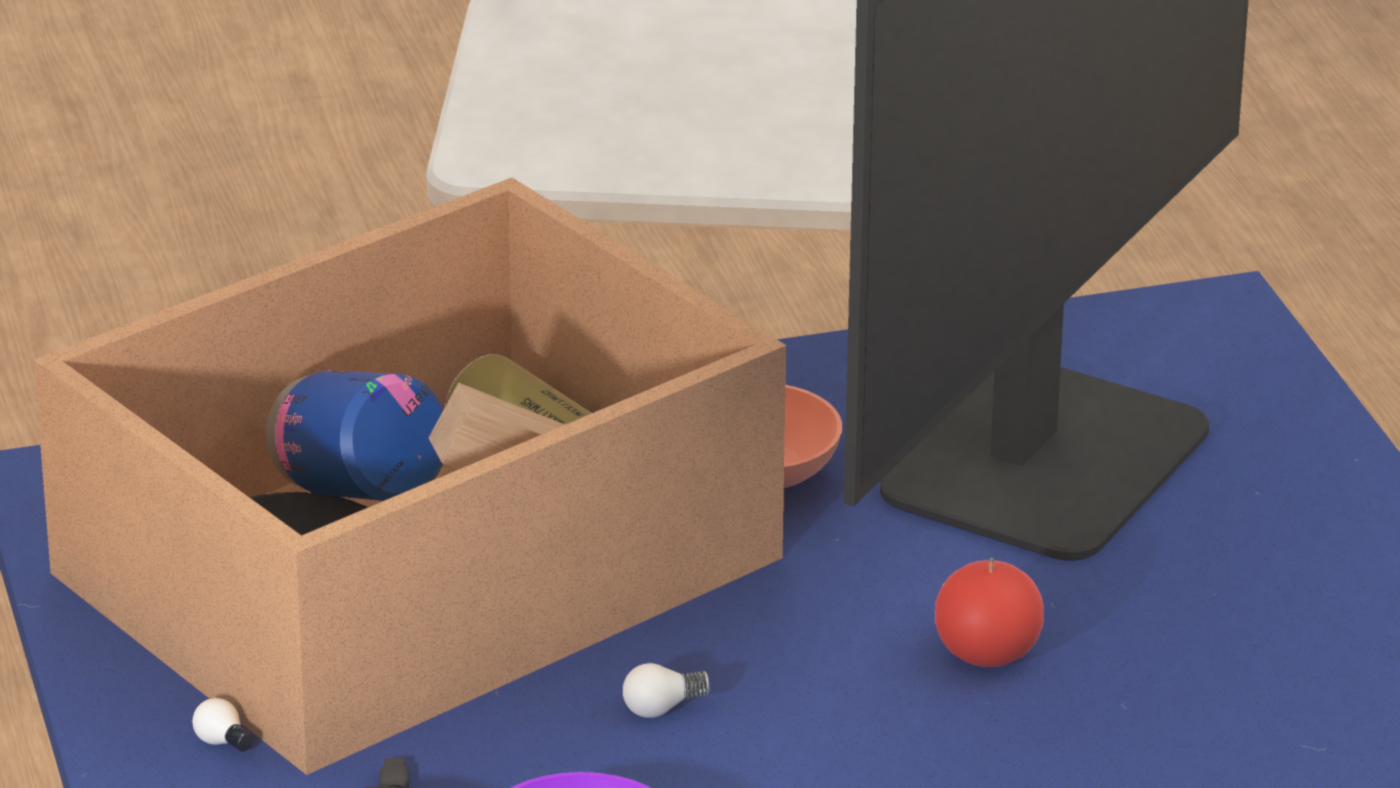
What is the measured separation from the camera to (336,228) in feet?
16.521

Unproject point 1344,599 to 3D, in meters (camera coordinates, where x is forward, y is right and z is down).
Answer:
(3.181, 0.437, 0.139)

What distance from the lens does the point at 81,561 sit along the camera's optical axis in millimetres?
3155

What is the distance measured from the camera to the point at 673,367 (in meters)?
3.222

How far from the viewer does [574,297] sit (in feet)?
10.798

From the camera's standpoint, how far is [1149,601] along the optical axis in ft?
10.424

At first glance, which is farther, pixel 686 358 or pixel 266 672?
pixel 686 358

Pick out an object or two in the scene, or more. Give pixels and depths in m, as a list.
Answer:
- monitor [1003,235]: 3.135 m
- jar [355,434]: 3.114 m

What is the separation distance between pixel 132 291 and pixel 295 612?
202.2 centimetres

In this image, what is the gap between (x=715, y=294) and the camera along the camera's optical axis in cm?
492.0

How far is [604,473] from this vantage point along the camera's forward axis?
306.7 cm

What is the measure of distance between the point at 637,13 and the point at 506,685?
58.22 inches

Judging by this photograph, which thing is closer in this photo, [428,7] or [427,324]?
[427,324]

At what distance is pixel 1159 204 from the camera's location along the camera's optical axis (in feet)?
11.069

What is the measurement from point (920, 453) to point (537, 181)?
937 millimetres

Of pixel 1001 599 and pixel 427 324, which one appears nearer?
pixel 1001 599

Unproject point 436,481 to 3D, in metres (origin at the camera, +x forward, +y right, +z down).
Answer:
(2.985, -0.168, 0.056)

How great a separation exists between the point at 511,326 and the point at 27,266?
1.695 metres
